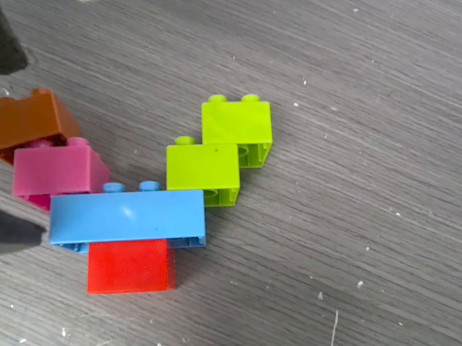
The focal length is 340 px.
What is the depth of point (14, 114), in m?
0.146
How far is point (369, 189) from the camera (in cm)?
18.0
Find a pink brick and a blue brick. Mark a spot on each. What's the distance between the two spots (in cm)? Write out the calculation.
Pink brick: pixel (67, 169), depth ≈ 14.4 cm
Blue brick: pixel (148, 214), depth ≈ 14.1 cm
Difference across the image ≈ 3.9 cm
Depth difference = 14.4 - 14.1 = 0.3 cm
Straight-line distance = sqrt(difference across the image^2 + depth difference^2) = sqrt(3.9^2 + 0.3^2) = 3.9 cm
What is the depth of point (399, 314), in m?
0.166
